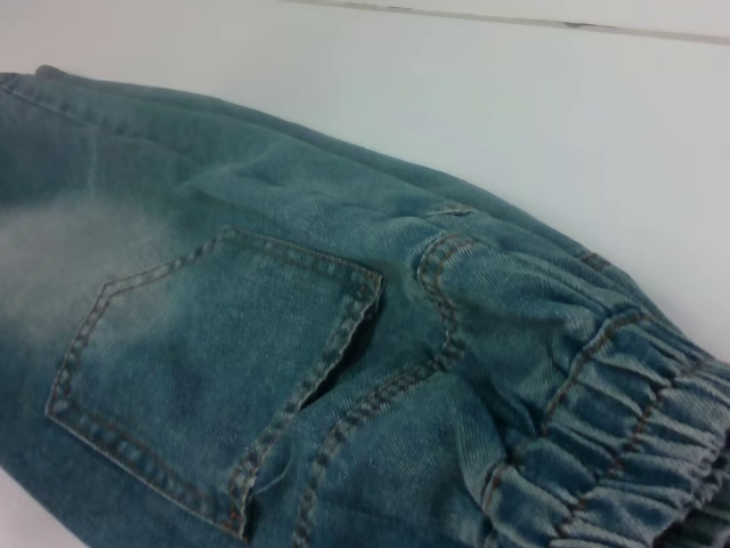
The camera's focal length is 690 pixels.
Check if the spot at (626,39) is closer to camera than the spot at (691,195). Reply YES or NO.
NO

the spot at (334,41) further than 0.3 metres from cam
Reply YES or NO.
YES

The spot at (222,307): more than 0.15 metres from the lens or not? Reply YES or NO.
YES

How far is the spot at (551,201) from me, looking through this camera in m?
About 0.30 metres

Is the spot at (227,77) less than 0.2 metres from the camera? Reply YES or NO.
NO

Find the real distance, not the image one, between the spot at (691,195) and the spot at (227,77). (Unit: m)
About 0.29 metres

